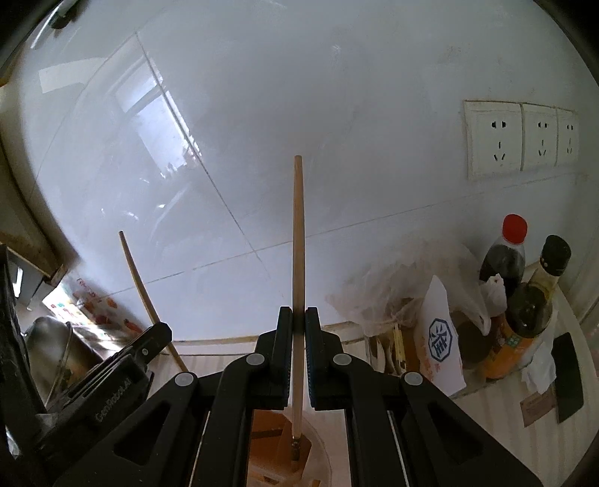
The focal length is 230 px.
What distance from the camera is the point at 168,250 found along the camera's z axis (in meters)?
0.275

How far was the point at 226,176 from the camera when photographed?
0.208m

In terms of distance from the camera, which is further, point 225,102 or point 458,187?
point 458,187

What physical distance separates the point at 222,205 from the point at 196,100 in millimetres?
113

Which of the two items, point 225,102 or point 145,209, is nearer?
point 225,102

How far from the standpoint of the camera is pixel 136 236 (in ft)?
0.861

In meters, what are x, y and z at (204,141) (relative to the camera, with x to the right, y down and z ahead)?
(-0.086, -0.105, 0.184)

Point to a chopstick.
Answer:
(298, 232)

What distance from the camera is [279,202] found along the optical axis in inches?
8.91

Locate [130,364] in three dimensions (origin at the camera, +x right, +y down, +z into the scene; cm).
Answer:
(-8.9, 5.8, 8.9)

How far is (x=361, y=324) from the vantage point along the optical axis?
0.251 metres

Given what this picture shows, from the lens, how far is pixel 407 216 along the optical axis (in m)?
0.227

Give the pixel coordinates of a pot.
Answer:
[56, 348]

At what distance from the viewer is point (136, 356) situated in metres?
0.112

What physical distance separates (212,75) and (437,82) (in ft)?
0.635

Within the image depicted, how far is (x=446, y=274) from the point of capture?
0.238 m

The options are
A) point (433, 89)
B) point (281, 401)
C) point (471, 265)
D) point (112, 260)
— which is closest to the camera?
point (281, 401)

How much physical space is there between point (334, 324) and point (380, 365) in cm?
14.5
